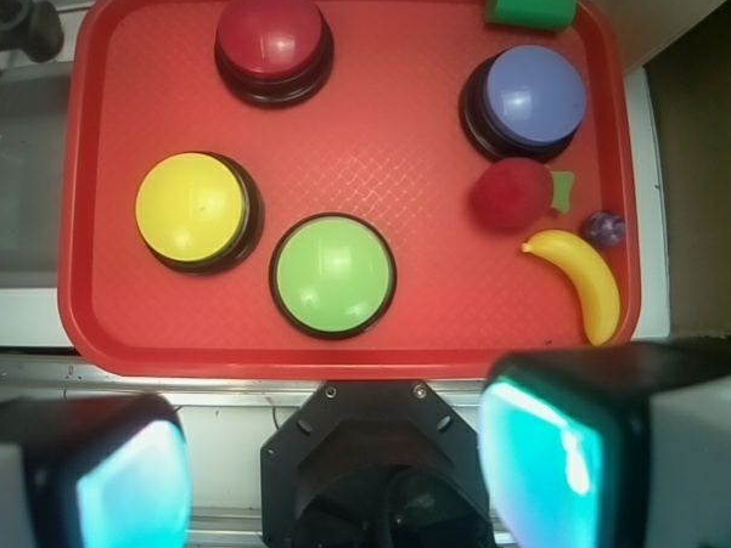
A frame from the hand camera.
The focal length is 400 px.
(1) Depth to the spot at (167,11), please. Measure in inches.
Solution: 11.3 in
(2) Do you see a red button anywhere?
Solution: yes
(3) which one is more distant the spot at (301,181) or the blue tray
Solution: blue tray not visible
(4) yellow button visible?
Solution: yes
